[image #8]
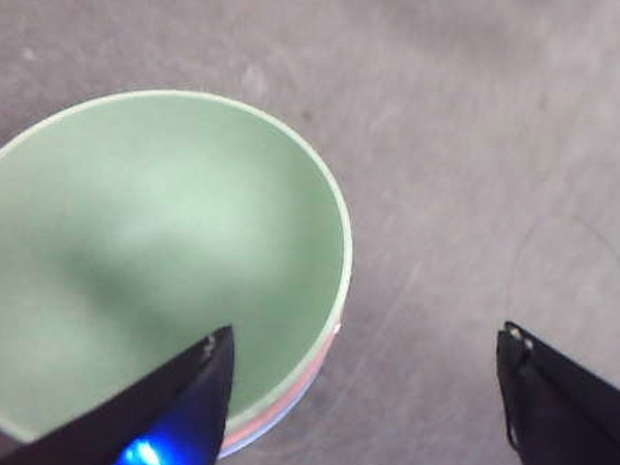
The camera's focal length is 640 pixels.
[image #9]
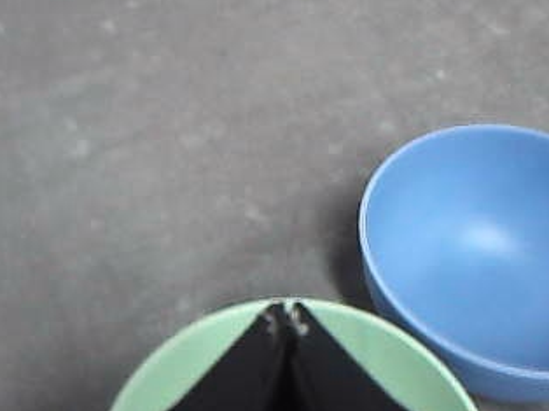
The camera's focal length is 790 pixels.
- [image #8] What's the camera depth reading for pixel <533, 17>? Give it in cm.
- Maybe 47.1cm.
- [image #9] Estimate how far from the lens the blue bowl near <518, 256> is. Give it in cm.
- The camera is 44.2cm from the blue bowl near <518, 256>.
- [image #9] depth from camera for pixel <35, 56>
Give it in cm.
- It's 56.9cm away.
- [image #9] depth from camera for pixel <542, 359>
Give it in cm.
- Its depth is about 39.4cm.
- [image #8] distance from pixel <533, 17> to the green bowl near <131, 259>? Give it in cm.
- My estimate is 34.8cm.
